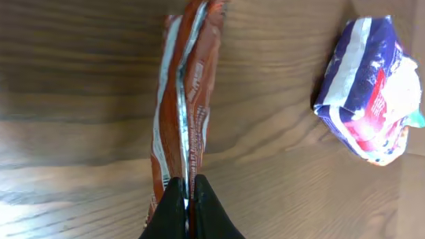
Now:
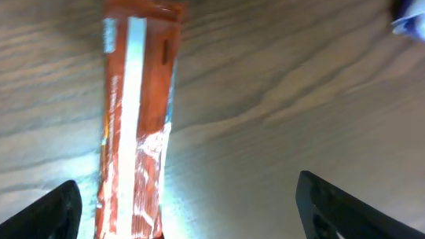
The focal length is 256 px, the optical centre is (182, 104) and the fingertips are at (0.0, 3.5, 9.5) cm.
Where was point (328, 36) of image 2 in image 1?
[281, 104]
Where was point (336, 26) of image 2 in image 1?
[286, 98]
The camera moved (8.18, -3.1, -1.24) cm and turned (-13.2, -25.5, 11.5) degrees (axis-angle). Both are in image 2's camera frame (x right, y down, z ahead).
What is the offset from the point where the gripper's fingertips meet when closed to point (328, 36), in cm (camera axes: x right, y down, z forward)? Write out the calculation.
Same point in image 1: (281, 104)
Lens distortion: small
Corrected for the turn = (281, 104) rotated by (13.2, 25.5, -11.5) degrees = (452, -11)
Shift in x = 452 - 328 = 124 px
Pixels from centre = 452 - 182 = 270 px
Depth = (focal length * move right - pixels from centre * move ahead) / shift = (256 * 8.18 - 270 * (-1.24)) / 124 = (2094.08 - (-334.8)) / 124 = 2428.88 / 124 = 19.6 cm
Right of the camera ≈ 11.4 cm
Down from the camera ≈ -5.3 cm
From the fingertips = (right, down, depth) - fingertips = (11.4, -5.3, 19.6) - (0.0, 3.5, 9.5) = (11.4, -8.8, 10.1) cm
Between the fingers? no
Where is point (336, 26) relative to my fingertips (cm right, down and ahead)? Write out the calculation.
Same point in image 1: (286, 98)
Lens distortion: small
Corrected for the turn = (286, 98) rotated by (13.2, 25.5, -11.5) degrees = (461, -23)
Shift in x = 461 - 336 = 125 px
Pixels from centre = 461 - 182 = 279 px
Depth = (focal length * move right - pixels from centre * move ahead) / shift = (256 * 8.18 - 279 * (-1.24)) / 125 = (2094.08 - (-345.96)) / 125 = 2440.04 / 125 = 19.5 cm
Right of the camera ≈ 11.9 cm
Down from the camera ≈ -6.1 cm
From the fingertips = (right, down, depth) - fingertips = (11.9, -6.1, 19.5) - (0.0, 3.5, 9.5) = (11.9, -9.6, 10.0) cm
Between the fingers? no
